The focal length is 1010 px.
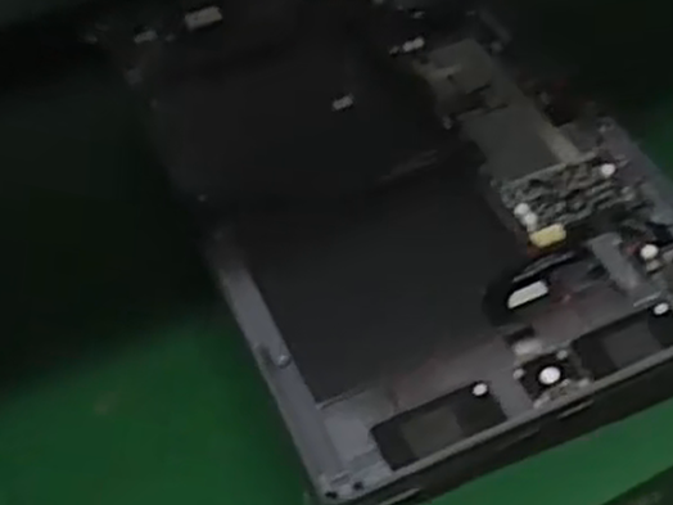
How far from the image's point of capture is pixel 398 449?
308mm

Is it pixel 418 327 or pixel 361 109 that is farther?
pixel 361 109

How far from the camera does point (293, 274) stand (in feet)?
1.167

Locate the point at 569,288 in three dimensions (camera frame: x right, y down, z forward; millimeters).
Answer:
(80, 12, 346)

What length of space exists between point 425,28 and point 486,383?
182 mm

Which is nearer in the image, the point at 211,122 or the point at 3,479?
the point at 3,479

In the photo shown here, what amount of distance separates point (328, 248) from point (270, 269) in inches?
0.91

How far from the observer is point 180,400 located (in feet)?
1.142

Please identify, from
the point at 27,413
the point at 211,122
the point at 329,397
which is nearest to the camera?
the point at 329,397

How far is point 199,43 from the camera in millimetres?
443

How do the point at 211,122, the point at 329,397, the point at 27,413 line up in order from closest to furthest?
1. the point at 329,397
2. the point at 27,413
3. the point at 211,122

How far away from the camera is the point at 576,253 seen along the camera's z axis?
35.4cm

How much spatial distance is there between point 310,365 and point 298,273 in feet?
0.129

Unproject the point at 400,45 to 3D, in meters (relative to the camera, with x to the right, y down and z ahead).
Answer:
(0.028, -0.089, 0.432)

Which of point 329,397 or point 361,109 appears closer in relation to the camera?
point 329,397

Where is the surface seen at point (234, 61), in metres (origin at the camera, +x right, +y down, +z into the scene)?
(-0.044, -0.083, 0.435)

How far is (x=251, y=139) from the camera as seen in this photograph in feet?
1.320

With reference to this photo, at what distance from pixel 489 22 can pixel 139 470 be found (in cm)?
23.9

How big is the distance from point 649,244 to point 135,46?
9.19 inches

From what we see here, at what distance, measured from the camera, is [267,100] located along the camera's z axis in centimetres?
41.7

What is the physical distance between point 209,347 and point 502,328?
0.331ft

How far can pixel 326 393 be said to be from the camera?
32.4cm

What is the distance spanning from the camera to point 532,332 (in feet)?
1.101
